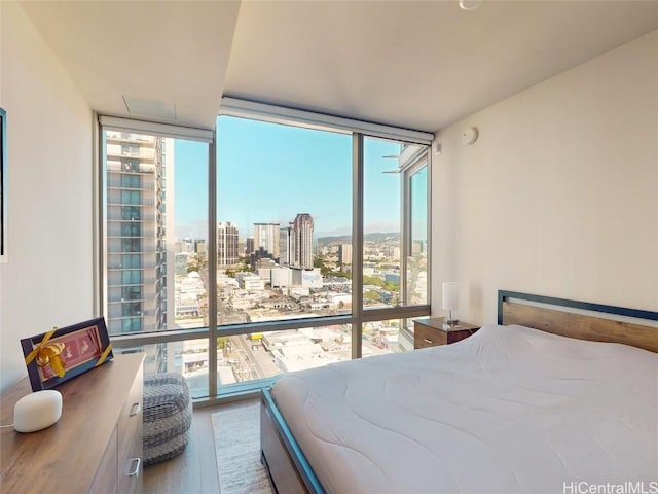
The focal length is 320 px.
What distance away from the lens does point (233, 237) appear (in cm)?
300

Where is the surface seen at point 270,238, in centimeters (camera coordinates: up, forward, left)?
(9, 315, 58)

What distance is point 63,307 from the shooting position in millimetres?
1802

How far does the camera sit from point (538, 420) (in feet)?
4.59

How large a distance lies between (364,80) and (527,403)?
8.03ft

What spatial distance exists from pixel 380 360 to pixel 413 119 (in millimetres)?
2536

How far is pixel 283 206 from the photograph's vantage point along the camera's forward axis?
3188 millimetres

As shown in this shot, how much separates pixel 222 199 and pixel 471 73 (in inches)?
92.0

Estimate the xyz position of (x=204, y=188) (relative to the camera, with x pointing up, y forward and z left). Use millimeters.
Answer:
(530, 2881, 1141)

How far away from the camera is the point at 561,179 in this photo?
2451 mm

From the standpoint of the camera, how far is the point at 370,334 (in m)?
3.57

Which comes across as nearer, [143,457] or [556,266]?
[143,457]

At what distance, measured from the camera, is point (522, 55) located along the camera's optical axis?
2215 millimetres

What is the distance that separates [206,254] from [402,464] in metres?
2.36

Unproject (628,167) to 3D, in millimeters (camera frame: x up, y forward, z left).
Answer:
(522, 2068, -1965)

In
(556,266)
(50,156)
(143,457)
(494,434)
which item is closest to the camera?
(494,434)

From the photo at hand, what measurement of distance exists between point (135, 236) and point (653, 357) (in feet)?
12.0

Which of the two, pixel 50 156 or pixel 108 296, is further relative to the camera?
pixel 108 296

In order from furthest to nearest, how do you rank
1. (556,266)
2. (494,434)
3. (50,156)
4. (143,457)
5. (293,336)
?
(293,336) > (556,266) > (143,457) > (50,156) > (494,434)

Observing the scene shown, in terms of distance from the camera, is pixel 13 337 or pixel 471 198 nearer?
pixel 13 337

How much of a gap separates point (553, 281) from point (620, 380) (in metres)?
0.95

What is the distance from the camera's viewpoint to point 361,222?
11.3 feet

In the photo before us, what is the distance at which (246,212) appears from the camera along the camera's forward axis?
3.05 meters
